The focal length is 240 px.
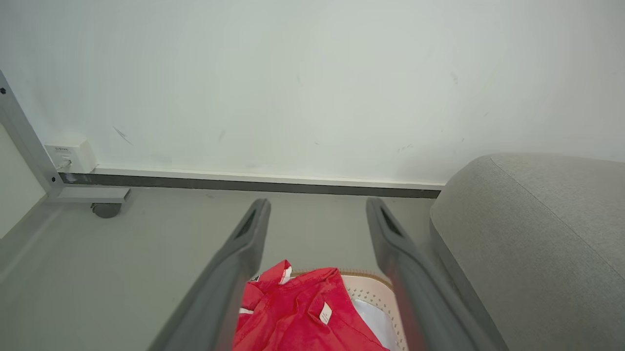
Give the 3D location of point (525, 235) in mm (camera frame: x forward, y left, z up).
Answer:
(414, -381, -90)

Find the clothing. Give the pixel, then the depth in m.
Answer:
[303, 317], 0.412 m

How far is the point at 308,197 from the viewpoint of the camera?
835 millimetres

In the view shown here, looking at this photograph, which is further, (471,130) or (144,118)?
(471,130)

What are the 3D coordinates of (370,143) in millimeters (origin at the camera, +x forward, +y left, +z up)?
(752, -181, 133)

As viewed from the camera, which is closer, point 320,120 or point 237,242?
point 237,242

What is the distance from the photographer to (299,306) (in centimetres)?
42.1

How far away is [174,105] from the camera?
2.029 feet

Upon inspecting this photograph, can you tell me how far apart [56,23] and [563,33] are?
124.1 cm

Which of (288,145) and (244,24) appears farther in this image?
(288,145)

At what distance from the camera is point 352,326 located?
0.43 meters

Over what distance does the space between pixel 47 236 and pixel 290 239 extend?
62.1cm

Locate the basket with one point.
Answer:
(371, 293)

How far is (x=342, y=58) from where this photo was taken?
1.942 ft

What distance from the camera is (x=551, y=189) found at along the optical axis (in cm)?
42.7

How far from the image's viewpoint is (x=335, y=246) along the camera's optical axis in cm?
68.3

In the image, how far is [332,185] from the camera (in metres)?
0.82

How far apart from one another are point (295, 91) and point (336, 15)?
196mm

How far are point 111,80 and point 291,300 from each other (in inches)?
26.19
